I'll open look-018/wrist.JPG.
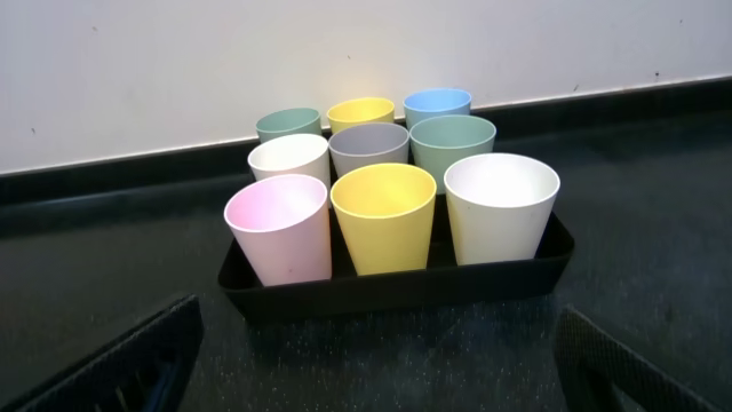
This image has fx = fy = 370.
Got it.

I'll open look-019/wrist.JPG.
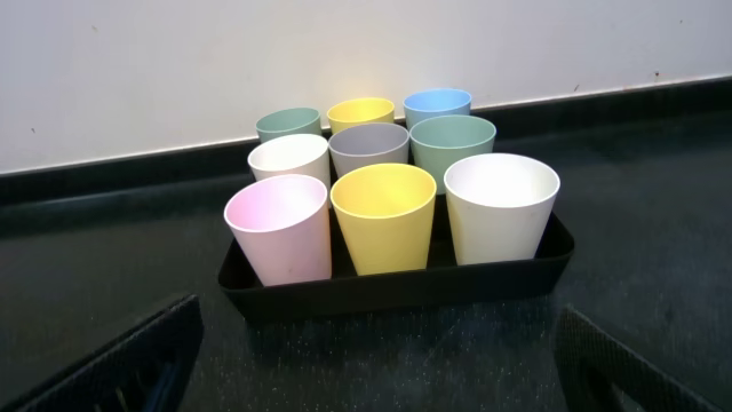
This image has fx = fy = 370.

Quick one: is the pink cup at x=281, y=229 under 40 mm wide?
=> nope
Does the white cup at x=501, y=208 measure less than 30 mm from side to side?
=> nope
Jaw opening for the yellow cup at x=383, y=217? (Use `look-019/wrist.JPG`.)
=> 65 mm
